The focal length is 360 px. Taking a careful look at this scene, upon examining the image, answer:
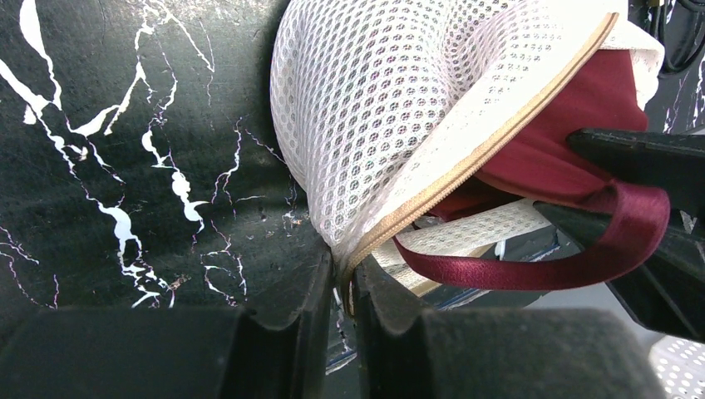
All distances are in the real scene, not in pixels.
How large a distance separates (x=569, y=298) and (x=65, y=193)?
18.20 inches

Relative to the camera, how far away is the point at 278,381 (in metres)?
0.055

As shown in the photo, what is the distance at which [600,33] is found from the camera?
11.9cm

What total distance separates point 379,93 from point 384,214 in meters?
0.044

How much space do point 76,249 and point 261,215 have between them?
0.300 feet

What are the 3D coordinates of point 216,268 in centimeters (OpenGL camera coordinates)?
(-7.5, -3.8, -20.9)

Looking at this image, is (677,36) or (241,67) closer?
(241,67)

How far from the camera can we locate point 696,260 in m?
0.128

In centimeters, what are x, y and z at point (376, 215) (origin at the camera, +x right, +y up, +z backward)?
(0.9, -0.4, -11.2)

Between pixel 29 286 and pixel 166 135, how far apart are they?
3.78 inches

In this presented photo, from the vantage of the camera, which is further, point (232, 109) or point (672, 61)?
point (672, 61)

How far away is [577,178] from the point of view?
154 mm

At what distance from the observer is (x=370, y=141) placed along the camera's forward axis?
0.123 metres

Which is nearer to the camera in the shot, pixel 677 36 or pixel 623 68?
pixel 623 68

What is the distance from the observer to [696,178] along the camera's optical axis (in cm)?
14.8

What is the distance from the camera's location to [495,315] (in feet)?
0.109

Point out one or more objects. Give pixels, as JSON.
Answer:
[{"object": "white mesh laundry bag", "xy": [391, 91]}]

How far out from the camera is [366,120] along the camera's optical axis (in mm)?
125
